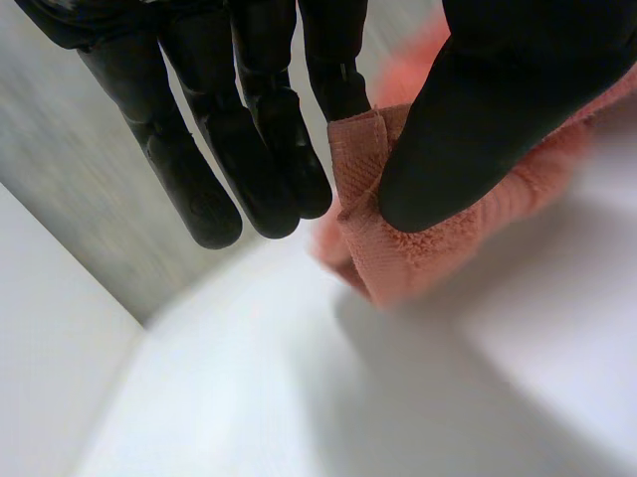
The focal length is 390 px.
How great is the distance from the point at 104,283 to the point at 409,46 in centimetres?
60.4

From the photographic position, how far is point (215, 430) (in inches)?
10.21

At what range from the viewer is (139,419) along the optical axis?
1.140 feet

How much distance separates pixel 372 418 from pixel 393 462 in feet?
0.086

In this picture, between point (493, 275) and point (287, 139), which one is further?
point (493, 275)

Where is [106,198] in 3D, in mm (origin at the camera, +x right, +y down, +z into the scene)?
(-317, -65, 579)

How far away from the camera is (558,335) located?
166 millimetres

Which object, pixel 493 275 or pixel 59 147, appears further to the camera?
pixel 59 147

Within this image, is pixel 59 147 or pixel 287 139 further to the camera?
pixel 59 147

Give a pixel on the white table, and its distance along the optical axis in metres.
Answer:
(478, 397), 0.164 metres

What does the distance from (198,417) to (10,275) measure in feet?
1.086

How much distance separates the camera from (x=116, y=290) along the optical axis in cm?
61.7

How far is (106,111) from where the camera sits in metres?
0.549

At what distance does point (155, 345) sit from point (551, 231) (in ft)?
1.516

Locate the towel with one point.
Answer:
[398,258]

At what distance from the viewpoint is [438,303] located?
229 mm

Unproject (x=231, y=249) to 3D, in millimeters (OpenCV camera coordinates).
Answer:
(-142, 13, 632)

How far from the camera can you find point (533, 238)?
0.226 m

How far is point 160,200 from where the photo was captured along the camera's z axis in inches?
23.40
